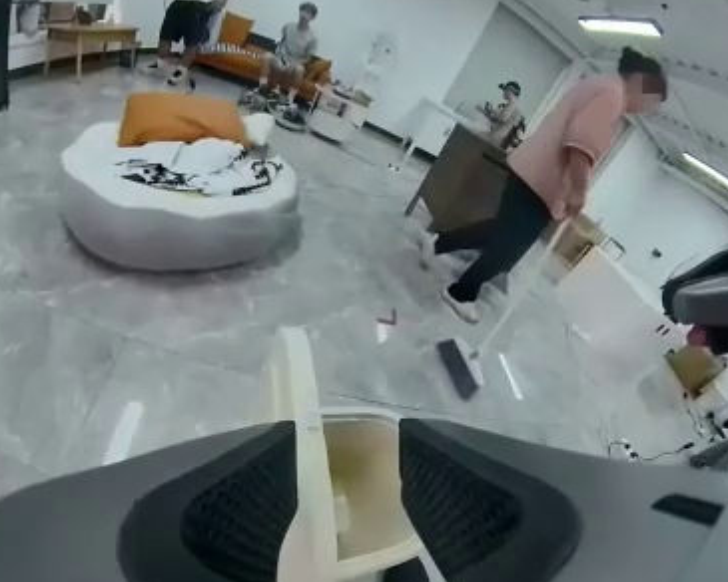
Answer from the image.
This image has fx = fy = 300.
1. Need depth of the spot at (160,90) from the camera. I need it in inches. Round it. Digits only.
76
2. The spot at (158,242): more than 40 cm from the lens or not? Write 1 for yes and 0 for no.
1
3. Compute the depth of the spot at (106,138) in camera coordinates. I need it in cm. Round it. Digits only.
81
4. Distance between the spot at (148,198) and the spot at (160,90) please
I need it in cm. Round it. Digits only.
220
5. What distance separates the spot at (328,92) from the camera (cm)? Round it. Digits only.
238
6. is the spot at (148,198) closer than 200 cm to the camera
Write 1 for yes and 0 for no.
1
